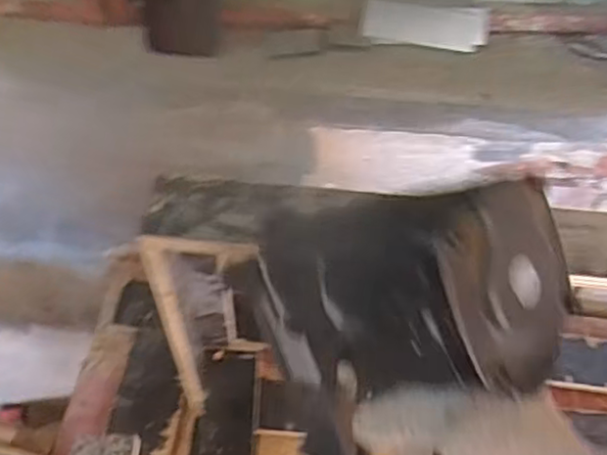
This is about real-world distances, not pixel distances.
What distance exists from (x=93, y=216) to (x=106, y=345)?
17.3cm

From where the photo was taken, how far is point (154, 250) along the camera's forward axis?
0.510 meters

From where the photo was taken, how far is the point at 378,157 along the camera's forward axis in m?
0.751

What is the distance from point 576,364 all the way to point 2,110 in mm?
757

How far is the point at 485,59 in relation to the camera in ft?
2.306

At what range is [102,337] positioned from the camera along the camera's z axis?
2.903 feet

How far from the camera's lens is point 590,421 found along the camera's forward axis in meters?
0.783

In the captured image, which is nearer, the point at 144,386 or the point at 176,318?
the point at 176,318

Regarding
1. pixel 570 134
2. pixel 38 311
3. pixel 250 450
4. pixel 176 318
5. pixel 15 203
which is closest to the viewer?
pixel 176 318

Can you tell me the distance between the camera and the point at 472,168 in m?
0.753

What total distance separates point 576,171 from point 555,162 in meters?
0.033

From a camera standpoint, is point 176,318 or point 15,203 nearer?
point 176,318

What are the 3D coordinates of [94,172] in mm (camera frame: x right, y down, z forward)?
(-258, -67, 831)

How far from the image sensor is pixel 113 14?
0.729 metres

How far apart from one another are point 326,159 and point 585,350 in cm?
43.1

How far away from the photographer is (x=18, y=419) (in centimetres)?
144.1

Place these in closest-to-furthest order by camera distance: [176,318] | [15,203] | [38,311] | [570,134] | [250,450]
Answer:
[176,318] < [570,134] < [250,450] < [15,203] < [38,311]

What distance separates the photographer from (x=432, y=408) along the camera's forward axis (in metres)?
0.306

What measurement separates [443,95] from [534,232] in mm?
425

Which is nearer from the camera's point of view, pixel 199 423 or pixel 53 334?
pixel 199 423

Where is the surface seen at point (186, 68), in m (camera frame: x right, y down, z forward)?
(-0.125, -0.170, 0.726)

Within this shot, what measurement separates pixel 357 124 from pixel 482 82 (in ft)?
0.441

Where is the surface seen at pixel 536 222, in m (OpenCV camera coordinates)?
(0.096, -0.002, 0.280)
